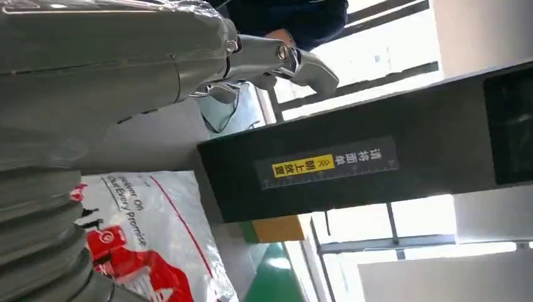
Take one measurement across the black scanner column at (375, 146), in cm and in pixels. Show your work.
Actual size ≈ 14.8 cm
Edge pixels: (365, 102), (388, 202)
Size in pixels = √((388 − 365)² + (202 − 102)²) = 103 px
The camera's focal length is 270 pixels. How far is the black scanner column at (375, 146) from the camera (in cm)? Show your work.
Distance = focal length × actual size / size in pixels = 270 × 14.8 / 103 = 38.8 cm
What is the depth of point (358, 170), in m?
0.388
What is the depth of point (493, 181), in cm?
33.7
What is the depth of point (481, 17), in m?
1.784
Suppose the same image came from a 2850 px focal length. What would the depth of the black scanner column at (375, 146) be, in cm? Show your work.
Distance = focal length × actual size / size in pixels = 2850 × 14.8 / 103 = 409.5 cm
